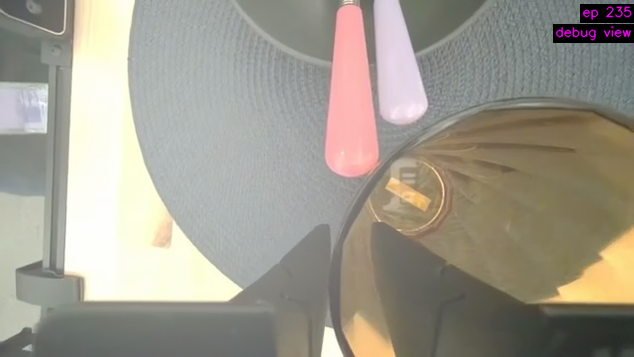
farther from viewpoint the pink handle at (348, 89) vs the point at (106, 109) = point at (106, 109)
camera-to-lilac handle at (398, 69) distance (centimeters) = 11.5
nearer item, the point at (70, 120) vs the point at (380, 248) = point at (380, 248)
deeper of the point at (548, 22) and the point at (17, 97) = point at (17, 97)
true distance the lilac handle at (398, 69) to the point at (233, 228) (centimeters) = 16.7
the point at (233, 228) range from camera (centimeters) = 23.4
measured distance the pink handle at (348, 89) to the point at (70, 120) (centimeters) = 23.5
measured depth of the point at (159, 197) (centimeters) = 23.8
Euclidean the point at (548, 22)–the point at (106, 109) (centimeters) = 30.9
